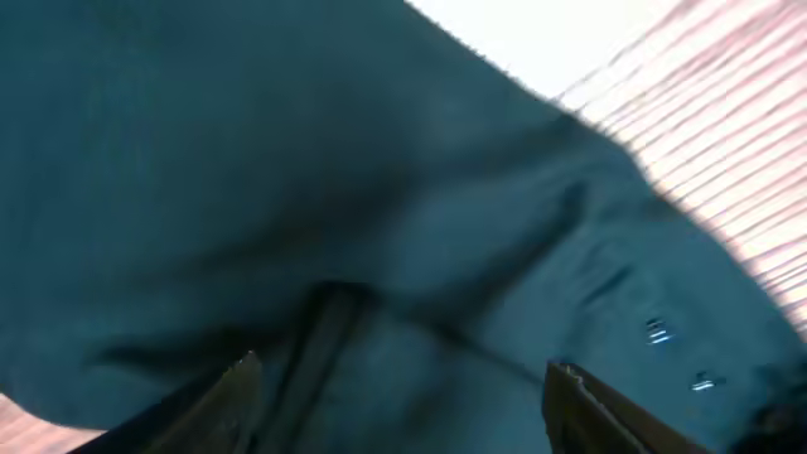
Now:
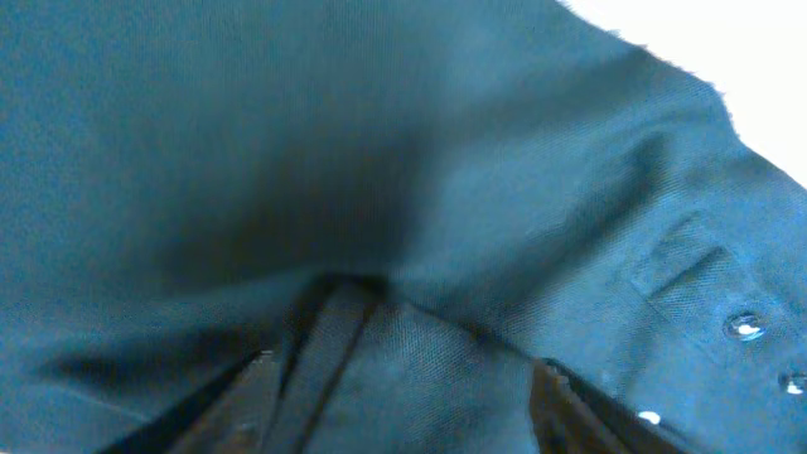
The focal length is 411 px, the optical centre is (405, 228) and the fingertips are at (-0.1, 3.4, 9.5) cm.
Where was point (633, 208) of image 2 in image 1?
[562, 236]
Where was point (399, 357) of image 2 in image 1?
[379, 350]
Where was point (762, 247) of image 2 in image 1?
[662, 267]
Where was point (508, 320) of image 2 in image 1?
[471, 323]
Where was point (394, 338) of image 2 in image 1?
[375, 335]
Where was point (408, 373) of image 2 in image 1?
[387, 363]
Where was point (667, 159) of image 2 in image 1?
[586, 200]
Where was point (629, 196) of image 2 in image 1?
[559, 227]
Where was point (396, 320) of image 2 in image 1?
[377, 321]
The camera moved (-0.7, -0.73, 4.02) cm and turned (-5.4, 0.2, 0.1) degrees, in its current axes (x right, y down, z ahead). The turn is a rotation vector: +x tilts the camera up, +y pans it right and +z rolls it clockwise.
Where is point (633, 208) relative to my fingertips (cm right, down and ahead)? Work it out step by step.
Same point in image 1: (562, 236)
Lens distortion: small
Corrected for the turn = (562, 236) rotated by (5.4, -0.2, -0.1) degrees = (561, 197)
Disparity in x = 561 − 633 = -72 px
Pixels from centre = 561 − 405 = 156 px
Depth = (focal length × move right − pixels from centre × move ahead) ÷ disparity = (411 × (-0.7) − 156 × 4.02) ÷ (-72) = (-287.7 − 627.12) ÷ (-72) = -914.82 ÷ (-72) = 12.7 cm
Right of the camera = (x − centre x) × depth ÷ focal length = (633 − 405) × 12.7 ÷ 411 = 7.0 cm
Down from the camera = (y − centre y) × depth ÷ focal length = (208 − 228) × 12.7 ÷ 411 = -0.6 cm
Offset = (right, down, depth) − fingertips = (7.0, -0.6, 12.7) − (-0.1, 3.4, 9.5) = (7.1, -4.0, 3.2) cm
Between the fingers? no
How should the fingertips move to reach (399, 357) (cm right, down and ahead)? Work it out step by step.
Same point in image 1: (379, 350)
Lens distortion: small
Corrected for the turn = (379, 350) rotated by (5.4, -0.2, -0.1) degrees = (378, 309)
Disparity in y = 309 − 357 = -48 px
Pixels from centre = 309 − 228 = 81 px
Depth = (focal length × move down − pixels from centre × move ahead) ÷ disparity = (411 × (-0.73) − 81 × 4.02) ÷ (-48) = (-300.03 − 325.62) ÷ (-48) = -625.65 ÷ (-48) = 13.0 cm
Right of the camera = (x − centre x) × depth ÷ focal length = (399 − 405) × 13.0 ÷ 411 = -0.2 cm
Down from the camera = (y − centre y) × depth ÷ focal length = (357 − 228) × 13.0 ÷ 411 = 4.1 cm
Offset = (right, down, depth) − fingertips = (-0.2, 4.1, 13.0) − (-0.1, 3.4, 9.5) = (-0.1, 0.7, 3.5) cm
Between the fingers? no
